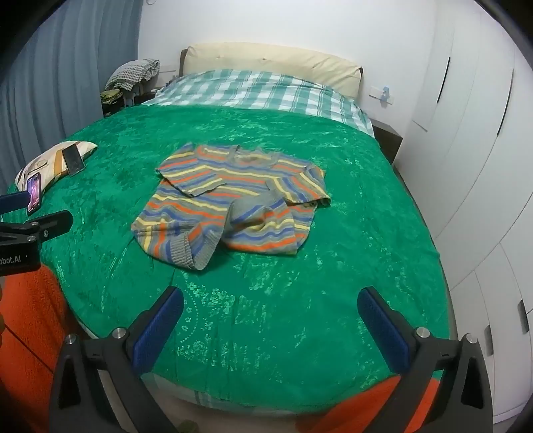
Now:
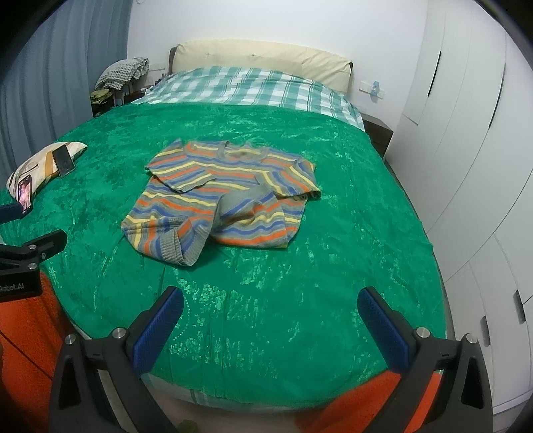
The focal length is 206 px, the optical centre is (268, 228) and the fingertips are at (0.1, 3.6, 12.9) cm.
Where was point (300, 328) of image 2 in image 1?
[307, 334]
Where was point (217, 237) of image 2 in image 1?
[227, 242]
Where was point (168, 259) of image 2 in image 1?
[178, 263]
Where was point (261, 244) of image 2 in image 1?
[270, 250]
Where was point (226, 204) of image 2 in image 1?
[237, 209]
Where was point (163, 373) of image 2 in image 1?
[168, 374]
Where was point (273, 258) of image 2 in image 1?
[282, 265]
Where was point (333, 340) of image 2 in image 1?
[338, 346]
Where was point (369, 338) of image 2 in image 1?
[373, 345]
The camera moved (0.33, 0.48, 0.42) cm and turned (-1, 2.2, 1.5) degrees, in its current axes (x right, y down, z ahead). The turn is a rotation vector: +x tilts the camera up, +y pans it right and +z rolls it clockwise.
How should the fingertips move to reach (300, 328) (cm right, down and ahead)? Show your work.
Same point in image 1: (307, 334)
Lens distortion: too large to triangulate
Estimated depth ≈ 26.7 cm
Right of the camera ≈ 4.6 cm
Down from the camera ≈ 14.3 cm
From the fingertips = (right, down, depth) − fingertips = (4.6, 14.3, 26.7) − (0.1, 3.6, 12.9) = (4.5, 10.7, 13.8) cm
Would the fingertips close on that exact spot? no
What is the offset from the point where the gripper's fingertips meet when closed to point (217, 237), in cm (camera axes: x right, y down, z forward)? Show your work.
Same point in image 1: (227, 242)
Lens distortion: small
With the camera's turn undone = (227, 242) rotated by (1, -2.2, -1.5) degrees = (219, 240)
Disparity in y = 240 − 237 = 3 px, too small to triangulate
Estimated depth ≈ 34.2 cm
Right of the camera ≈ -8.8 cm
Down from the camera ≈ 1.5 cm
From the fingertips = (right, down, depth) − fingertips = (-8.8, 1.5, 34.2) − (0.1, 3.6, 12.9) = (-8.9, -2.1, 21.3) cm
Would the fingertips close on that exact spot? no
